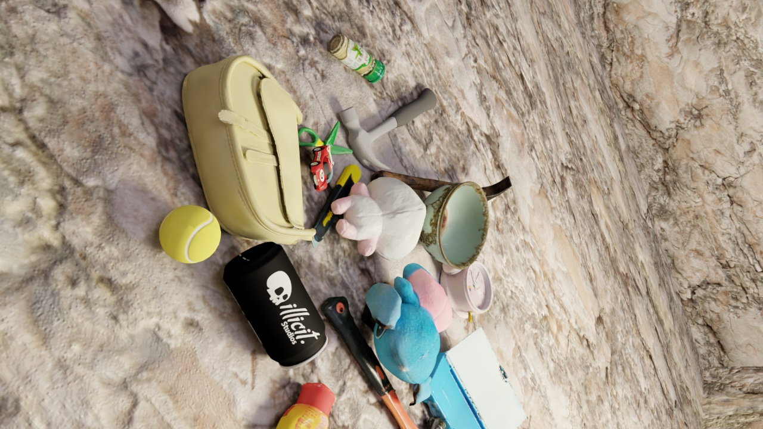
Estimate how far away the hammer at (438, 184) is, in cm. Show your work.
Edge pixels: (370, 180), (510, 187)
Real size across the line of sight ≈ 26.5 cm
Size in pixels = sqrt((510 - 370)^2 + (187 - 180)^2) = 140 px
Focal length ≈ 550 px
Distance = focal length * real size / size in pixels = 550 * 26.5 / 140 = 104.1 cm
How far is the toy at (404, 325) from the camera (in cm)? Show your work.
Edge pixels: (412, 263), (412, 405)
Real size across the line of sight ≈ 22.1 cm
Size in pixels = 405 - 263 = 142 px
Distance = focal length * real size / size in pixels = 550 * 22.1 / 142 = 85.6 cm
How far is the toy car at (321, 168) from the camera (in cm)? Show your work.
Edge pixels: (316, 146), (325, 189)
Real size across the line of sight ≈ 6.4 cm
Size in pixels = sqrt((325 - 316)^2 + (189 - 146)^2) = 44 px
Distance = focal length * real size / size in pixels = 550 * 6.4 / 44 = 80.0 cm
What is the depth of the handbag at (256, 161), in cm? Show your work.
Edge pixels: (232, 56), (271, 242)
Real size across the line of sight ≈ 24.5 cm
Size in pixels = sqrt((271 - 232)^2 + (242 - 56)^2) = 190 px
Distance = focal length * real size / size in pixels = 550 * 24.5 / 190 = 70.9 cm
